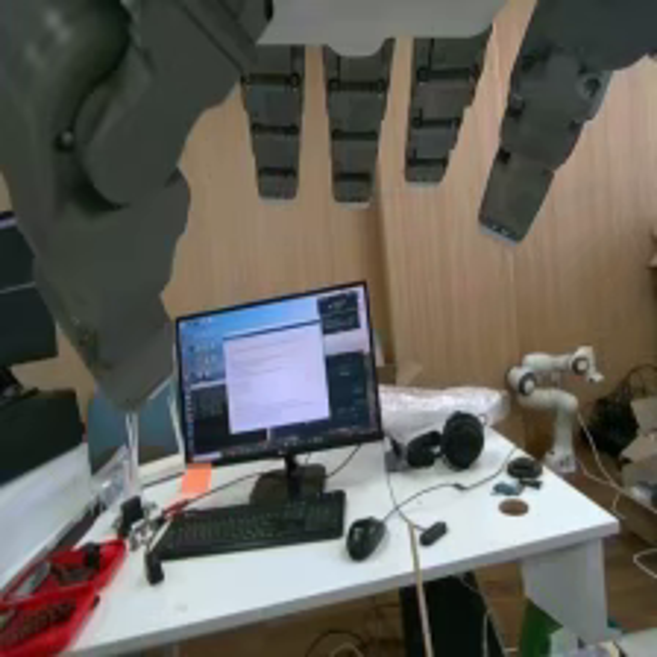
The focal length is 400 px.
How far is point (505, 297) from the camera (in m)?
2.642
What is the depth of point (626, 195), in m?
2.785
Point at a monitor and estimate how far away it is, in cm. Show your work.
Pixel: (285, 376)
Edge pixels: (179, 403), (377, 381)
Size in the image = √((377 − 179)² + (403 − 381)²) = 199 px
Real size ≈ 53.6 cm
Distance from the camera = focal length × real size / size in the image = 400 × 53.6 / 199 = 107.7 cm
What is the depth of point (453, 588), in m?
1.056
